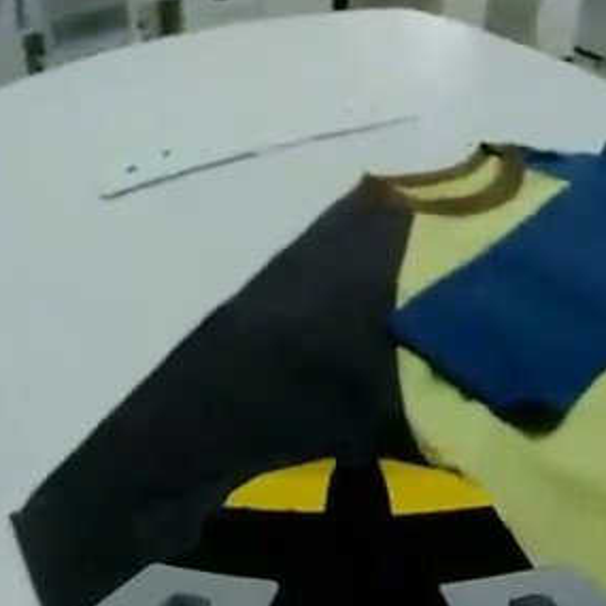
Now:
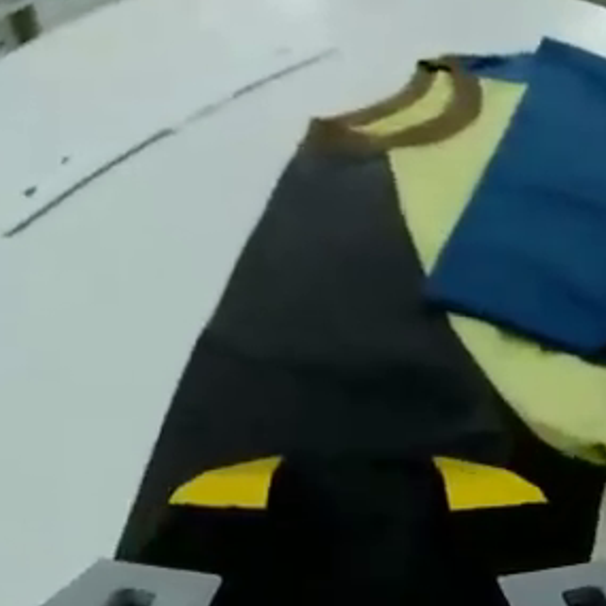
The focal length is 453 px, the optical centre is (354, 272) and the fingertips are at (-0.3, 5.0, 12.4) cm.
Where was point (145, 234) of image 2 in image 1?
[206, 228]
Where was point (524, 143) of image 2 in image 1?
[540, 231]
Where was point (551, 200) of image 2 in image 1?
[536, 283]
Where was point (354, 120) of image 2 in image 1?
[401, 181]
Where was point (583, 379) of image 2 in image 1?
[483, 427]
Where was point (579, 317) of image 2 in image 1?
[506, 379]
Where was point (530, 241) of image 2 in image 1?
[496, 310]
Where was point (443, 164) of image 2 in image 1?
[456, 233]
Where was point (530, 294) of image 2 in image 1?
[474, 350]
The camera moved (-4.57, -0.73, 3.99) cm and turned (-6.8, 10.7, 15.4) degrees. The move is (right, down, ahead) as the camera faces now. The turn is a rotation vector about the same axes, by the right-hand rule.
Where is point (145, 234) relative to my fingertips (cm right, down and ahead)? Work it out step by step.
Same point in image 1: (206, 228)
Lens distortion: too large to triangulate
Estimated depth: about 20.0 cm
Right of the camera: about -10.0 cm
Down from the camera: about -1.8 cm
Offset = (right, down, depth) - fingertips = (-10.0, -1.8, 20.0) - (-0.3, 5.0, 12.4) = (-9.7, -6.8, 7.6) cm
Between the fingers? no
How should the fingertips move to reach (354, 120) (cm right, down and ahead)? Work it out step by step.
Same point in image 1: (401, 181)
Lens distortion: small
Without the rotation = (401, 181) rotated by (6.8, -10.7, -15.4) degrees = (283, 125)
Shift in x = 283 - 354 = -71 px
Pixels from centre = 283 - 354 = -71 px
Depth = (focal length * move right - pixels from centre * move ahead) / shift = (453 * (-4.57) - (-71) * 3.99) / (-71) = (-2070.21 - (-283.29)) / (-71) = -1786.92 / (-71) = 25.2 cm
Right of the camera: about 0.0 cm
Down from the camera: about -8.8 cm
Offset = (right, down, depth) - fingertips = (0.0, -8.8, 25.2) - (-0.3, 5.0, 12.4) = (0.3, -13.8, 12.8) cm
Between the fingers? no
